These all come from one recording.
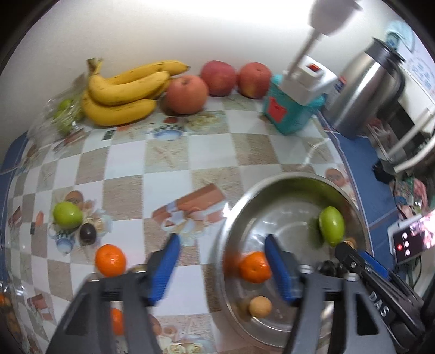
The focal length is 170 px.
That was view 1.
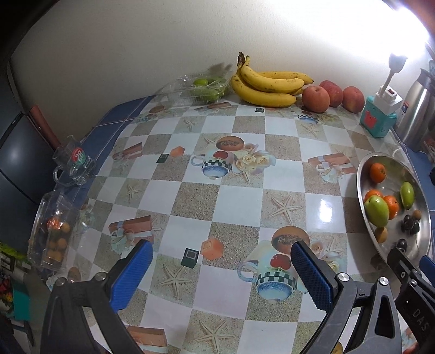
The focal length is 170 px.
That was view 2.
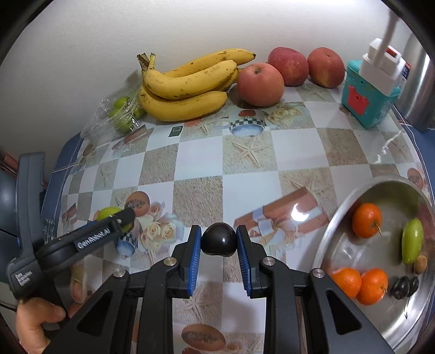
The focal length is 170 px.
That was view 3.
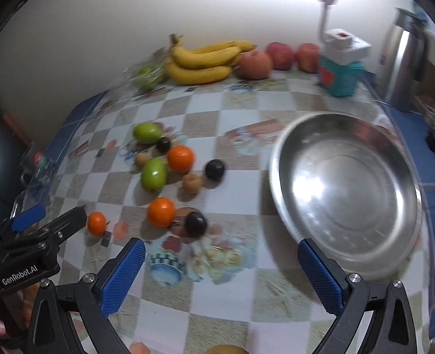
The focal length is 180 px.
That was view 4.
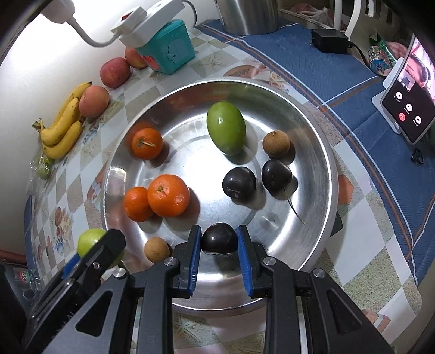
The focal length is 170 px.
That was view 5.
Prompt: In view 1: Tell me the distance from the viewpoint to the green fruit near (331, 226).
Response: 18.1 centimetres.

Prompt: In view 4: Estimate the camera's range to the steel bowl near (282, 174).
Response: 20.0 centimetres.

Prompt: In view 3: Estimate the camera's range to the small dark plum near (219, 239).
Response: 10.8 centimetres.

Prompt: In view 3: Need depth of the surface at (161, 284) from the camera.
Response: 6.0 centimetres.

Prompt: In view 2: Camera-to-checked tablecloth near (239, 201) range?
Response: 24.1 centimetres.

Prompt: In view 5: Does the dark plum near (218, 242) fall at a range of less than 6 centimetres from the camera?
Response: No.

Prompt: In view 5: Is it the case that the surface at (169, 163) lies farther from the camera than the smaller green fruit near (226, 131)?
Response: Yes.

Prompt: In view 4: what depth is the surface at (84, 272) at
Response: 19.9 centimetres.

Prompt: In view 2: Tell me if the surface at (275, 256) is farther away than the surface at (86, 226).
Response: No.

